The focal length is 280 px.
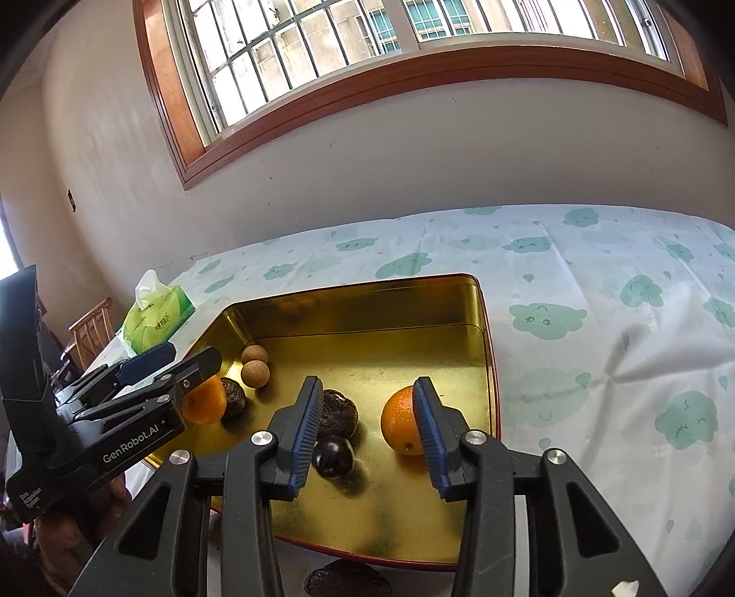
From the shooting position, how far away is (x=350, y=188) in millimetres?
577

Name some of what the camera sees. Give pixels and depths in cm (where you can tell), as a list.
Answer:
- wooden chair [92, 333]
- small dark glossy fruit [334, 456]: 13.2 cm
- tablecloth [597, 322]: 16.8 cm

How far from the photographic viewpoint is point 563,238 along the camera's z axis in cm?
27.7

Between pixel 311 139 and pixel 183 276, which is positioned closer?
pixel 311 139

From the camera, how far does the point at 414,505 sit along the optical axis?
0.123 m

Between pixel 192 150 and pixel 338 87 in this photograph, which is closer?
pixel 338 87

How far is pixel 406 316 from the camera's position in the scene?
8.86 inches

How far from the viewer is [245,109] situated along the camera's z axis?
721mm

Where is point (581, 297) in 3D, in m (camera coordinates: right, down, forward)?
(0.188, -0.013, 0.195)

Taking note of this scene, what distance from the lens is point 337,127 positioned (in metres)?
0.495

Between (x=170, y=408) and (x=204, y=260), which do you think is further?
(x=204, y=260)

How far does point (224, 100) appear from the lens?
692mm

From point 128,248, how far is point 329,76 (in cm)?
144.6

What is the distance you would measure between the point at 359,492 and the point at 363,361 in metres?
0.106

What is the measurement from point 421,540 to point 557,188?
0.569 metres

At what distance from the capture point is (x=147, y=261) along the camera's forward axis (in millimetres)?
1149

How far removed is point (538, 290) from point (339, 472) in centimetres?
22.0

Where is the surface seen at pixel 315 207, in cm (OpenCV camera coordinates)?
(-12.2, -25.3, 63.9)
